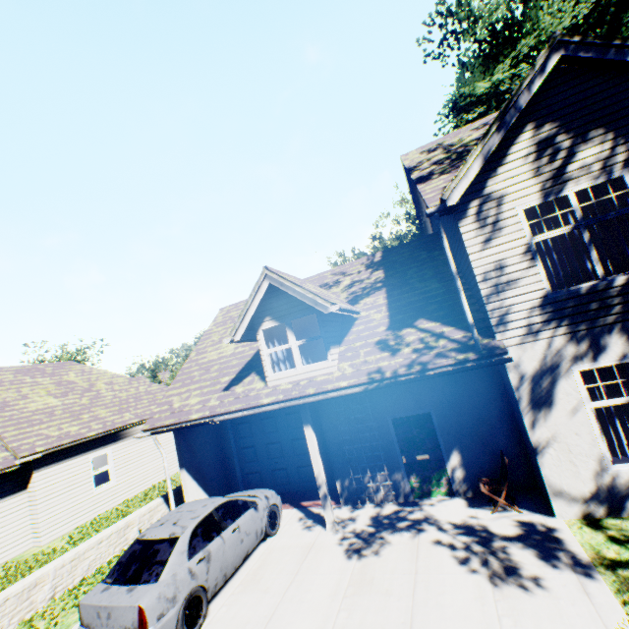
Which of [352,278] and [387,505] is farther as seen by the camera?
[352,278]

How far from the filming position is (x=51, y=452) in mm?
12641

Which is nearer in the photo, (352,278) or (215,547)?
(215,547)

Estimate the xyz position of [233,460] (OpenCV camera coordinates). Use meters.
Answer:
(-3.09, 5.55, 11.97)

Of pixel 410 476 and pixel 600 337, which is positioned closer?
pixel 600 337

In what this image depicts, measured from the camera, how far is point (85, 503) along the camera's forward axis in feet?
44.6

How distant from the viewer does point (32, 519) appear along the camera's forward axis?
12.2 metres

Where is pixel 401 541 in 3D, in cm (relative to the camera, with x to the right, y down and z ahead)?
(189, 493, 684)

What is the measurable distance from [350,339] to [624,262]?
619 cm

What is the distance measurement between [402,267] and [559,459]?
22.6ft

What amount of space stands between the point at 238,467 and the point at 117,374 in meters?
12.8

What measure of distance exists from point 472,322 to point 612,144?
14.4ft

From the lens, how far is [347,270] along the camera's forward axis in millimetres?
12898

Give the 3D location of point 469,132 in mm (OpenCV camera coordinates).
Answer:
(5510, -6490, 11195)

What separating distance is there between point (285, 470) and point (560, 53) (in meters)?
13.2

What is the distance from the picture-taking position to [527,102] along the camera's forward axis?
641 centimetres

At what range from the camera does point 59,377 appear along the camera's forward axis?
57.0 feet

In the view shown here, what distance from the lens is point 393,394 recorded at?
876 centimetres

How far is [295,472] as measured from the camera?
36.4 ft

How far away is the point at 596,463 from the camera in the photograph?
6.12 meters

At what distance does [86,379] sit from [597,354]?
22.5 meters

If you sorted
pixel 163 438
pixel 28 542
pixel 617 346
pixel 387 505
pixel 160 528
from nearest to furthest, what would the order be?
1. pixel 617 346
2. pixel 160 528
3. pixel 387 505
4. pixel 28 542
5. pixel 163 438

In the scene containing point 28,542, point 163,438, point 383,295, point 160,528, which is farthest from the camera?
point 163,438
